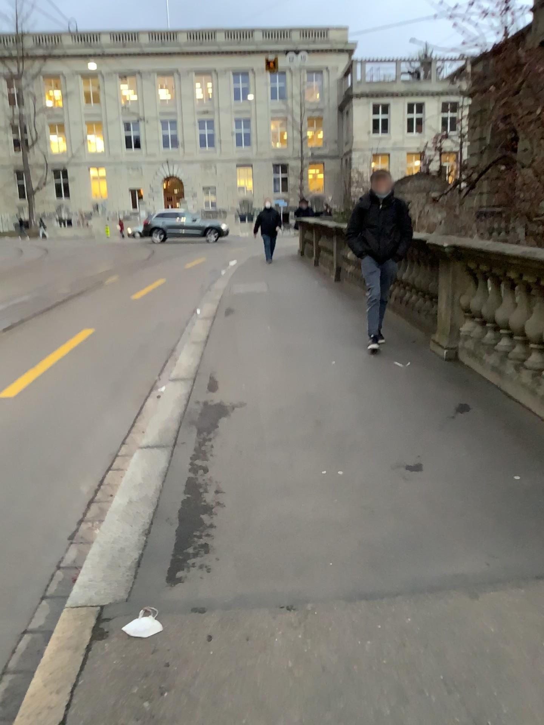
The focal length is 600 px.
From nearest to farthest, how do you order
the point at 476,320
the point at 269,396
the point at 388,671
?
1. the point at 388,671
2. the point at 269,396
3. the point at 476,320

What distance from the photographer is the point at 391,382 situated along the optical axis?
15.4 ft

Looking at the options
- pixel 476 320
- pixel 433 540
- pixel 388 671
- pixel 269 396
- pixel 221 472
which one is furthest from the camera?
pixel 476 320

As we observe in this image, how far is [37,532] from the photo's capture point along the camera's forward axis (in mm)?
3082

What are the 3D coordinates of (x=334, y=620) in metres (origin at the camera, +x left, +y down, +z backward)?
(-0.23, 0.97, -2.19)

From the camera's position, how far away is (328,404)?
4320 millimetres

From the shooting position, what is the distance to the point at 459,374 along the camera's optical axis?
485cm

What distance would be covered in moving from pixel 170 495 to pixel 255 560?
79 cm

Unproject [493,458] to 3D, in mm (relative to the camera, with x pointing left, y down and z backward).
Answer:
(-1254, 589, -3383)

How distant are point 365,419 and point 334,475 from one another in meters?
0.83

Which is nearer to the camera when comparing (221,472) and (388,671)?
(388,671)

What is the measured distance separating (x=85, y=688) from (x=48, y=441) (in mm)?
2619

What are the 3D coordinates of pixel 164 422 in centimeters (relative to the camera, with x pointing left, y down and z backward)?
(76, 48, -430)

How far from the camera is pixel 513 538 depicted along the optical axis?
2.59 metres

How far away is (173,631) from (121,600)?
0.30 meters

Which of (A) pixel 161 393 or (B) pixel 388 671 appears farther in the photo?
(A) pixel 161 393

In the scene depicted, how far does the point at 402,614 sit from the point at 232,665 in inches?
25.5

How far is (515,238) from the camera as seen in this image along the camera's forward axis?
4012 millimetres

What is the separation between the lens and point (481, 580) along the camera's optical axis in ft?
7.67

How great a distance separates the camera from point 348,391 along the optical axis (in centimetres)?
456

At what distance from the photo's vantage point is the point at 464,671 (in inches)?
75.4

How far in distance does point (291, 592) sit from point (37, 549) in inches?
53.1

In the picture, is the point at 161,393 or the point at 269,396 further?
the point at 161,393
